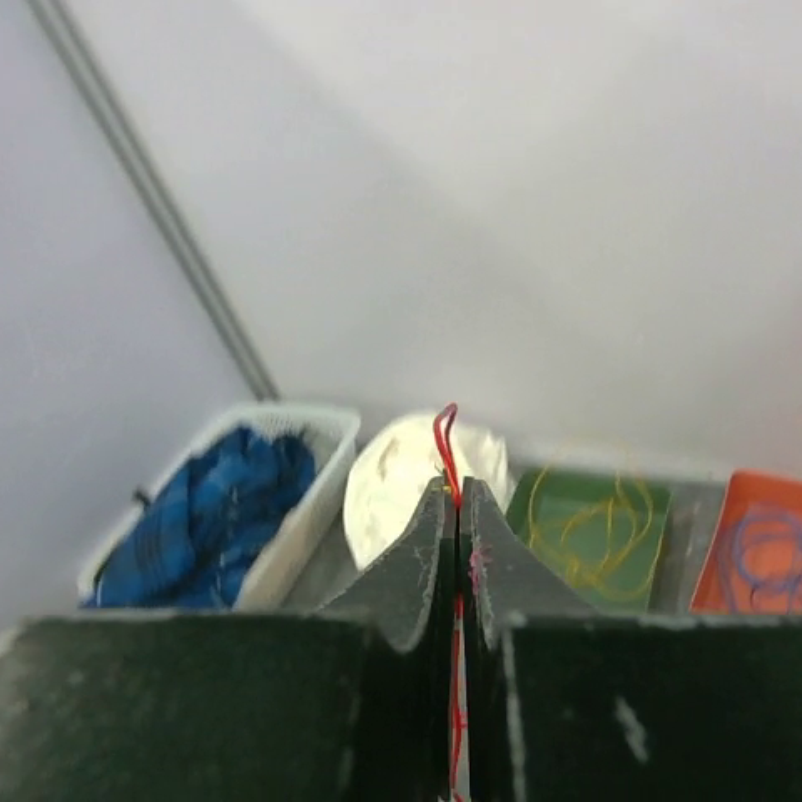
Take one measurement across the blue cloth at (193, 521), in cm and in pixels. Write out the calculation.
Real span ≈ 12.7 cm
Edge pixels: (157, 498), (252, 560)
Span in pixels = √((252 - 157)² + (560 - 498)²) = 113 px
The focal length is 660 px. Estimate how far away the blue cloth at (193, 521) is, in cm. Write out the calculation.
Depth = focal length · real span / span in pixels = 660 · 12.7 / 113 = 74.2 cm
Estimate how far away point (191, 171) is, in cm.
82.1
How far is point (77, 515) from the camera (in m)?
0.81
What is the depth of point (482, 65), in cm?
60.2
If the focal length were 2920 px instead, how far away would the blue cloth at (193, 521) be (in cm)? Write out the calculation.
Depth = focal length · real span / span in pixels = 2920 · 12.7 / 113 = 328.2 cm
